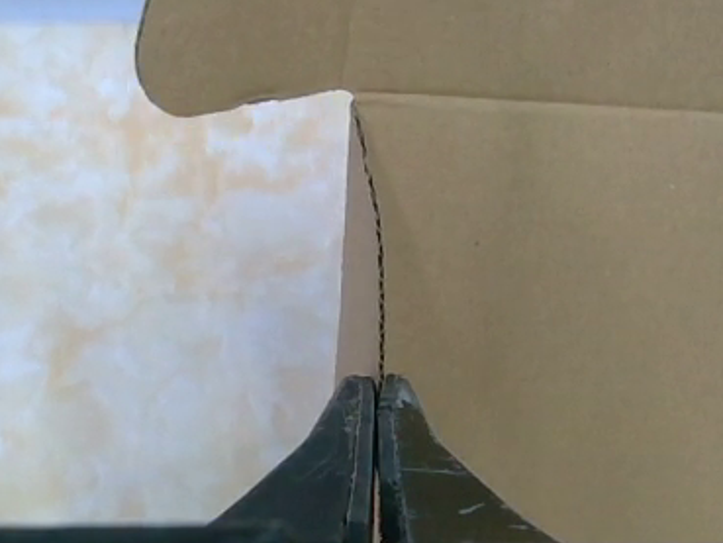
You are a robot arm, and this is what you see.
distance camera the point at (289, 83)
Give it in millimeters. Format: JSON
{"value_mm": 166}
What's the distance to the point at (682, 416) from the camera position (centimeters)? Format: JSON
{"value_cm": 22.3}
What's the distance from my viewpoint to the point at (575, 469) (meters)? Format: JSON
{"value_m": 0.224}
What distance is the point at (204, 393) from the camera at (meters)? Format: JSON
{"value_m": 0.354}
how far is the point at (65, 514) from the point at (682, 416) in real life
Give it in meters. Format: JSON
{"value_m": 0.243}
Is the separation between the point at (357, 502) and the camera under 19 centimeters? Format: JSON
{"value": true}
